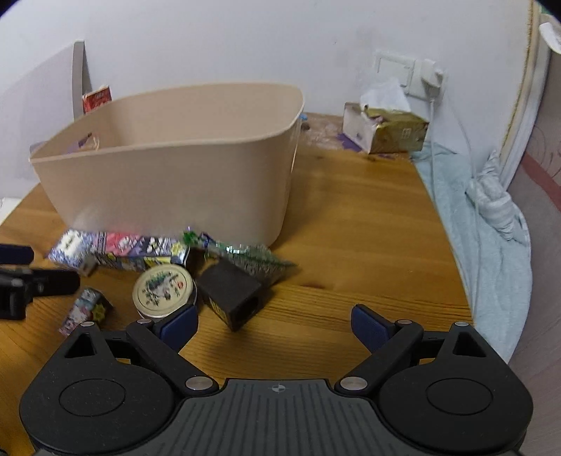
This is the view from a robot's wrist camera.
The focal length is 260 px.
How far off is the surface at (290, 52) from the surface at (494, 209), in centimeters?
Approx. 52.8 centimeters.
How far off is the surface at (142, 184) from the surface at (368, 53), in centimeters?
Approx. 53.1 centimeters.
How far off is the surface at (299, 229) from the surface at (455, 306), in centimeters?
Approx. 17.9 centimeters.
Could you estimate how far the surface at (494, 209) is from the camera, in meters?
Approx. 0.373 meters.
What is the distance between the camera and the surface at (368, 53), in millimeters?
Approx. 421 millimeters.
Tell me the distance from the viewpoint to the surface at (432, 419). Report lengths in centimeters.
Approx. 4.0 centimeters.
